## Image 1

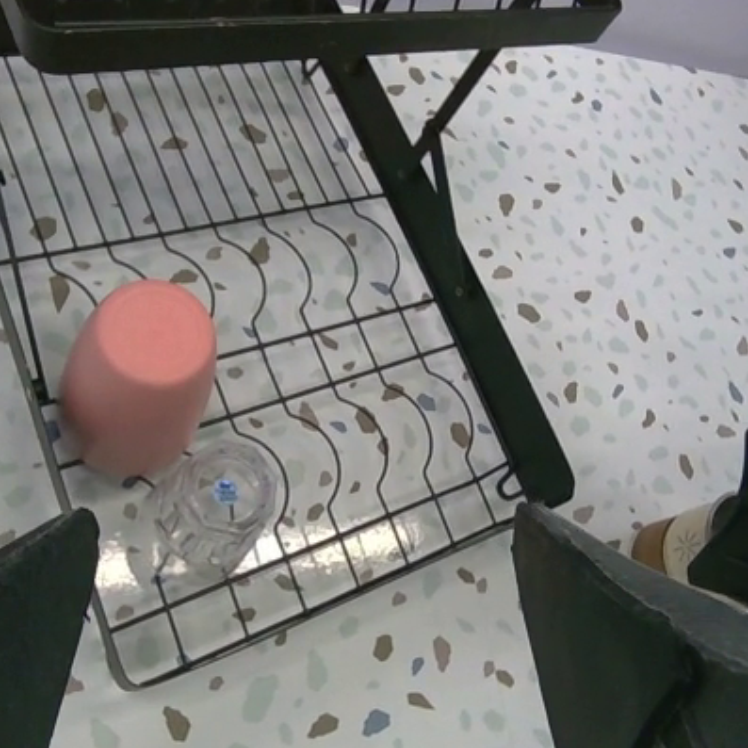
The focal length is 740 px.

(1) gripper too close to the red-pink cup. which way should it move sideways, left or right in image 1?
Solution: right
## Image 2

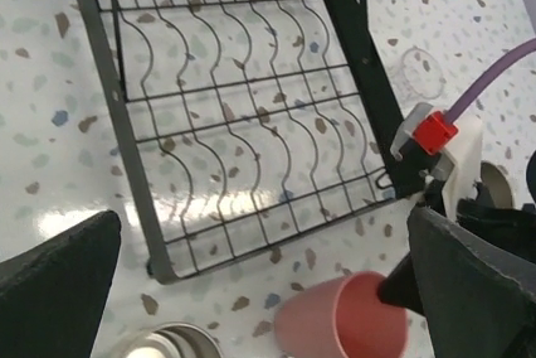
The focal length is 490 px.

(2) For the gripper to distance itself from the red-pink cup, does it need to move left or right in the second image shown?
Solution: left
